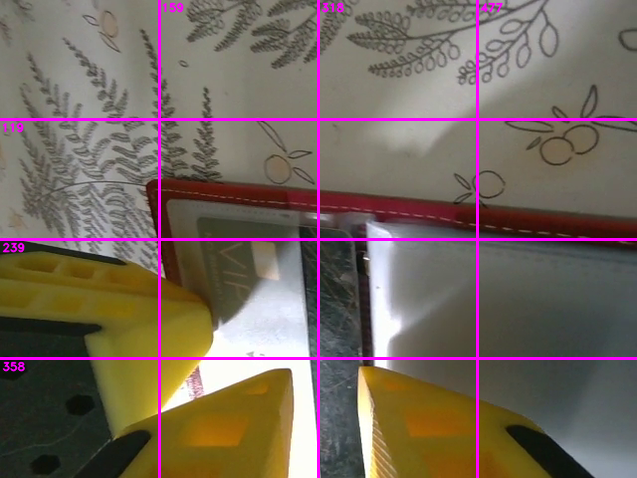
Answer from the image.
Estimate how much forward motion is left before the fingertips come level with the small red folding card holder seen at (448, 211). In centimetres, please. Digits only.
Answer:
0.6
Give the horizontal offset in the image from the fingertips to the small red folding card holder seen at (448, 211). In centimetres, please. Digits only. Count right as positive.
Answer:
2.5
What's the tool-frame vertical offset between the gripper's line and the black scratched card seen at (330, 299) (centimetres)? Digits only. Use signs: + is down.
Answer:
-1.3
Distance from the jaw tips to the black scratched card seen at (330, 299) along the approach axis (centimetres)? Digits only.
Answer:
1.8
